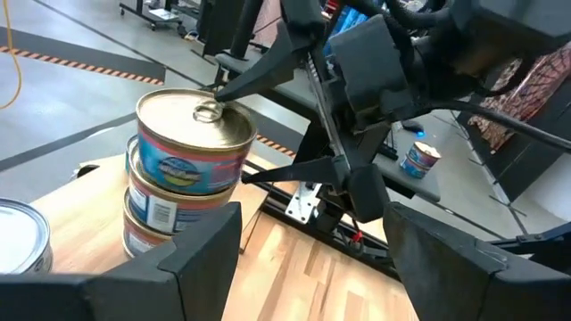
nearest to cam (the point at 172,34|the point at 312,14) - The point at 312,14.
less depth (the point at 485,194 vs the point at 446,153) - The point at 485,194.
the point at 391,299 range from camera - 0.55 meters.
